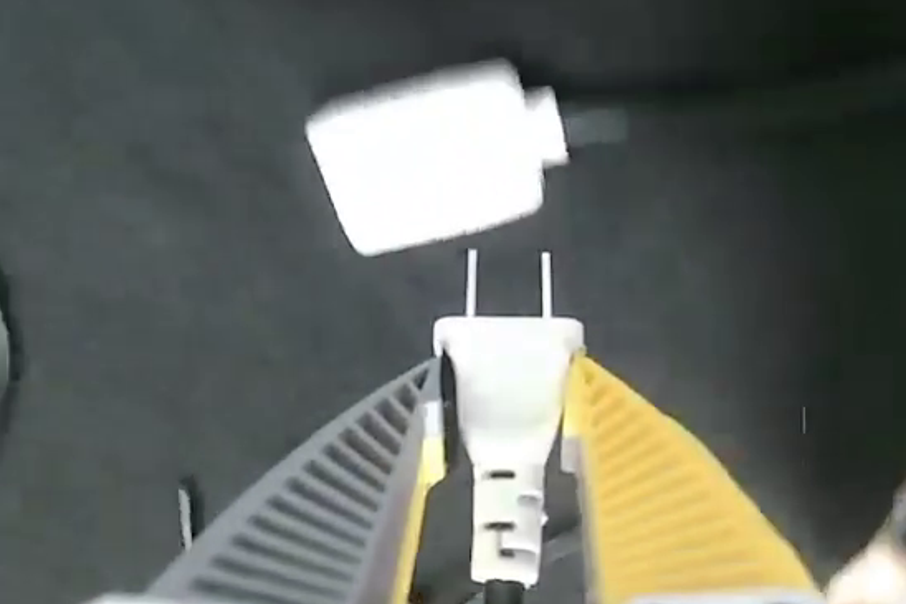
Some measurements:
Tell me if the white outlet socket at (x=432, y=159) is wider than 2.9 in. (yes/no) no
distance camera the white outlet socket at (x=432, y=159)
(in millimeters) 180
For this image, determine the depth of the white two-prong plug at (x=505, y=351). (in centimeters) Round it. 13
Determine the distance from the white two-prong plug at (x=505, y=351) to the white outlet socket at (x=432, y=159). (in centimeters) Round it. 7
